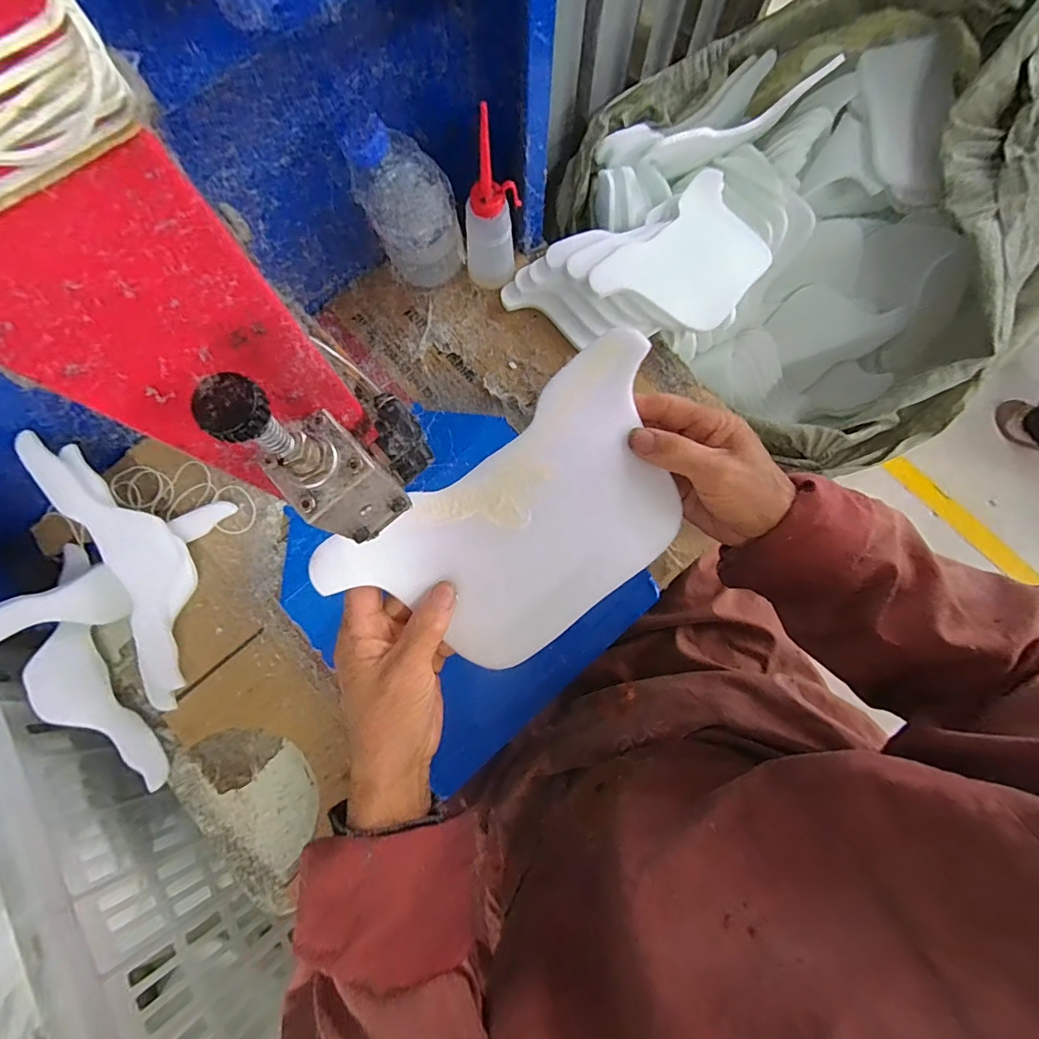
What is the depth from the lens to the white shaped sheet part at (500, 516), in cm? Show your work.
Edges: (315, 592), (650, 343)
Actual size across the line of sight ≈ 26.9 cm
Apparent size = √((650 − 315)² + (592 − 343)²) = 417 px
Focal length ≈ 490 px
Depth = focal length × actual size ÷ apparent size = 490 × 26.9 ÷ 417 = 31.6 cm
